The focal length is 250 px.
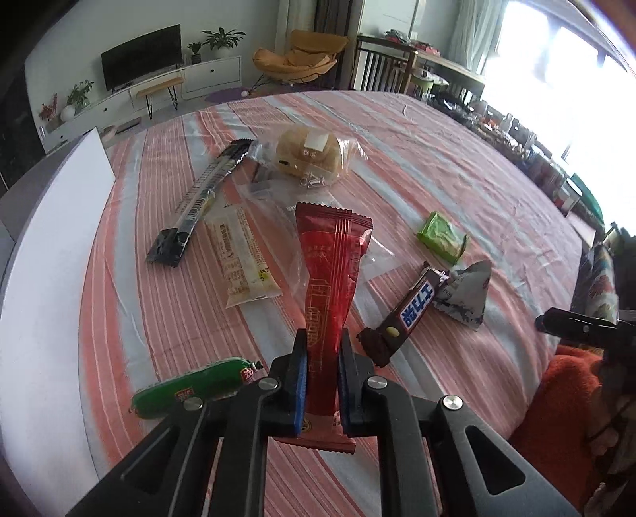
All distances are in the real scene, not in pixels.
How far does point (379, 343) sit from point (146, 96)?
289.2 centimetres

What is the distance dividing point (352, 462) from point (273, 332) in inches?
4.86

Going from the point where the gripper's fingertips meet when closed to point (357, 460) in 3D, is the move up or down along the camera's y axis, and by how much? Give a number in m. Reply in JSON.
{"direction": "down", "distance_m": 0.105}

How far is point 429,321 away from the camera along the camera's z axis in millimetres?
214

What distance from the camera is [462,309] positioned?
0.213 m

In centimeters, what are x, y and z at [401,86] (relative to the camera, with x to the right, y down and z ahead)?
(69.2, -160.7, 158.1)

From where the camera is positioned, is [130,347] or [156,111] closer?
[130,347]

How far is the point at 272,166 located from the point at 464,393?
12.90 inches

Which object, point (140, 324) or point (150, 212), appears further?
point (150, 212)

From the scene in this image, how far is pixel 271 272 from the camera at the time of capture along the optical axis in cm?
22.3

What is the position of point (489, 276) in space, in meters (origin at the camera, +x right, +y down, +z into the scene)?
(0.152, 0.003, 0.183)

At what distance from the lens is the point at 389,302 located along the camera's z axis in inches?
8.74

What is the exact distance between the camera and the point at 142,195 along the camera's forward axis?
27.0cm

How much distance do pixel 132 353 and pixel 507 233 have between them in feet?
1.691

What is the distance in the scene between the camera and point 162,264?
215 mm

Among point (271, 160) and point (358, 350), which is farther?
point (271, 160)

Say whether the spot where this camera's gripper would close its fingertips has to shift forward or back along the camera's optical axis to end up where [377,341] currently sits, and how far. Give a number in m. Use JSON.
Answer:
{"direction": "forward", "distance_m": 0.056}

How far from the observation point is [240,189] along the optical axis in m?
0.278

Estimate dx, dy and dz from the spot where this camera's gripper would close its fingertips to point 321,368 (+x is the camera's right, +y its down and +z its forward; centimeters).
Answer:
(0.0, 0.6, -3.2)

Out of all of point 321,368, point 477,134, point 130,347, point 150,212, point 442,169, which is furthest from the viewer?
point 477,134

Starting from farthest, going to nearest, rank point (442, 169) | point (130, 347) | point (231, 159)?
1. point (442, 169)
2. point (231, 159)
3. point (130, 347)

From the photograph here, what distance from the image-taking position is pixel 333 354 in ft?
0.326

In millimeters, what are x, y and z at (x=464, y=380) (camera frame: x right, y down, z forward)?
(132, 99, 183)

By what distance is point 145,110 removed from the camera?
5.312 feet

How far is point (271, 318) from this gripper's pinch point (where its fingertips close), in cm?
8.1

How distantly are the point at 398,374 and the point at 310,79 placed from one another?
2.254m

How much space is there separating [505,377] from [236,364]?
0.838ft
